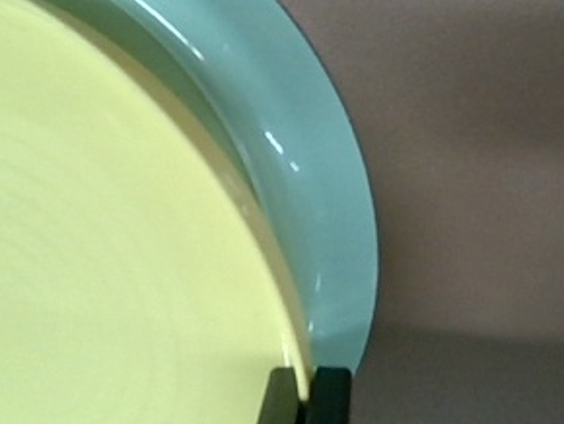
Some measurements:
**Question:** Of the spot at pixel (22, 318) and the spot at pixel (378, 94), which lies nearer to the camera?
**Answer:** The spot at pixel (378, 94)

**Question:** So how far away from us is the spot at pixel (419, 263) in this picture?
**Answer:** 17.7 cm

**Question:** Distance between the spot at pixel (302, 362) and the spot at pixel (207, 220) please
**Answer:** 3.6 cm

